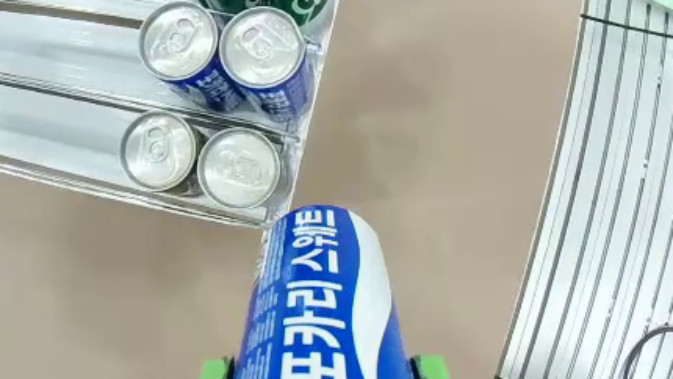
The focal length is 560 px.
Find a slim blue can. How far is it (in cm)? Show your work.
Position in the image: (263, 47)
Edges: (241, 88), (302, 37)
Apparent span = √((302 − 241)² + (88 − 37)²) = 80 px
Actual span ≈ 4.9 cm
Depth = focal length × actual span ÷ apparent span = 560 × 4.9 ÷ 80 = 34.3 cm
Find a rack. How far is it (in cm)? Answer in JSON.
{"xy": [44, 75], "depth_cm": 46.7}
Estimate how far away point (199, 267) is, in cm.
47.3
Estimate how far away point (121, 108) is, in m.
0.467
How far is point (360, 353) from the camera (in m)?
0.125
